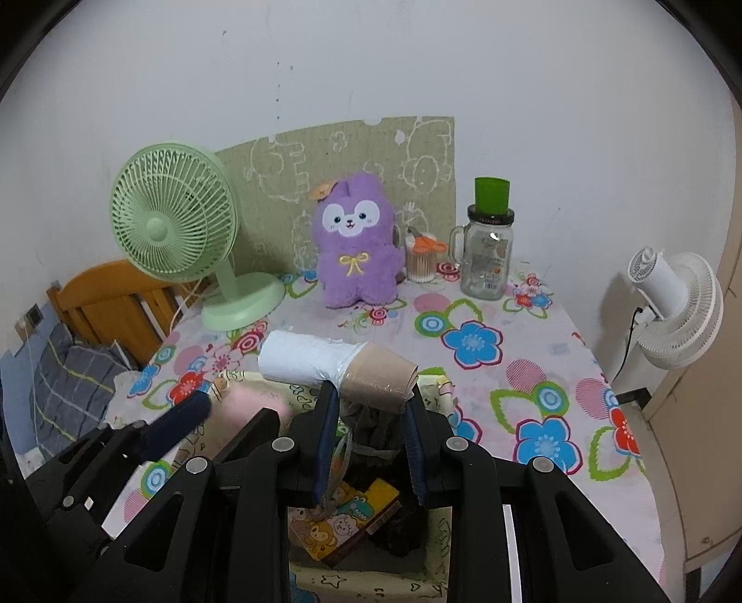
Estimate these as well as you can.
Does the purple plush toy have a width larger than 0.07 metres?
Yes
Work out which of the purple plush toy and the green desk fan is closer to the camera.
The green desk fan
